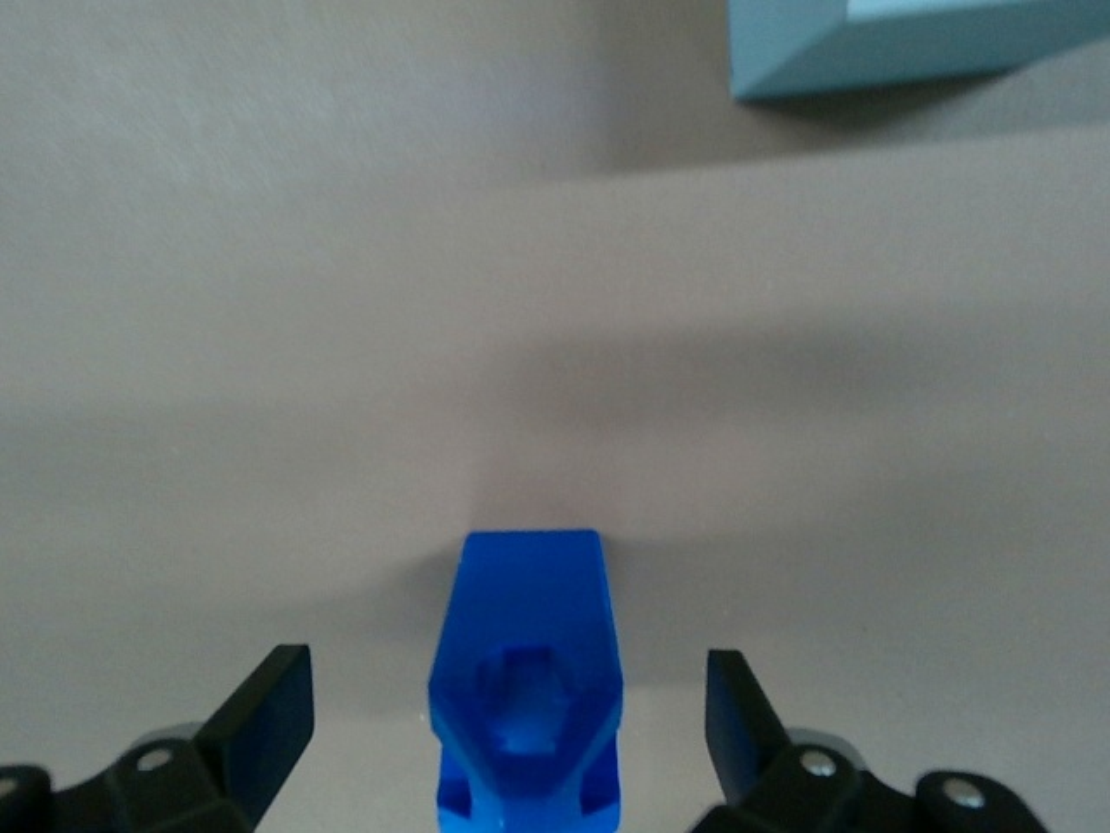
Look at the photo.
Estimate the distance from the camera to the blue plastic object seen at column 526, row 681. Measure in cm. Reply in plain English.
Roughly 15.9 centimetres from the viewpoint.

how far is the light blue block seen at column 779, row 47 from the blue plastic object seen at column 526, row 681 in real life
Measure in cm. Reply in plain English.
roughly 16.0 centimetres

